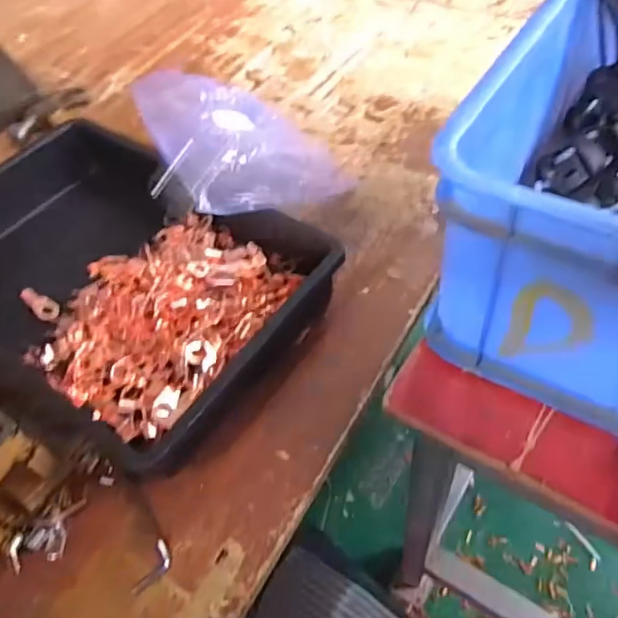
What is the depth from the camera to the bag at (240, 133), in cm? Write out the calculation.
Edge pixels: (139, 78), (301, 208)
Real size across the line of sight ≈ 22.3 cm
Size in the image = sqrt((301 - 139)^2 + (208 - 78)^2) = 208 px
Focal length ≈ 550 px
Depth = focal length * real size / size in the image = 550 * 22.3 / 208 = 59.0 cm
